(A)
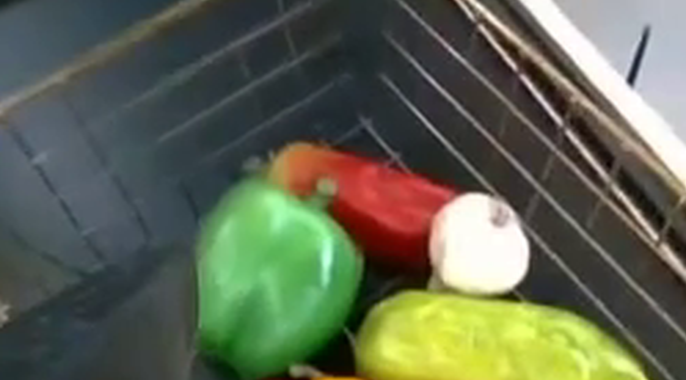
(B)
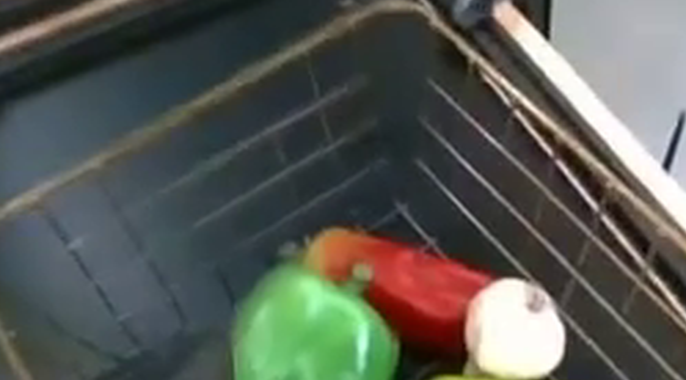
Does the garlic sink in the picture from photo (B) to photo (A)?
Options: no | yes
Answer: no
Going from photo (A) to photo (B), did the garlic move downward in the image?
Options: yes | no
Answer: yes
